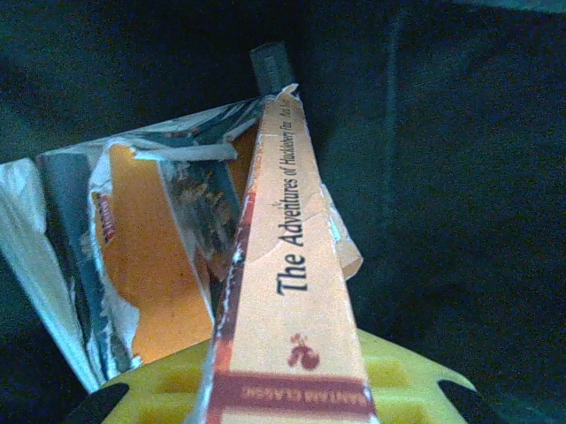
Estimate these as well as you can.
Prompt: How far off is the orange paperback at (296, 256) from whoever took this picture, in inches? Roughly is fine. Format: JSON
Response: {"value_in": 3}

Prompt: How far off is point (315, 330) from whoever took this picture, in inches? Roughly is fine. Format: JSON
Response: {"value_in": 2}

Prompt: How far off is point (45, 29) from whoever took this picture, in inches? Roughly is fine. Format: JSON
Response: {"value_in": 7}

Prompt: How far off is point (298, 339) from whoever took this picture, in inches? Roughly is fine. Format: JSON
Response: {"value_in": 2}

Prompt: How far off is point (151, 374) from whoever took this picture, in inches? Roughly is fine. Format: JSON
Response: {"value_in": 3}

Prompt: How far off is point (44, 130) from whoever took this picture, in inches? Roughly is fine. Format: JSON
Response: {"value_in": 7}

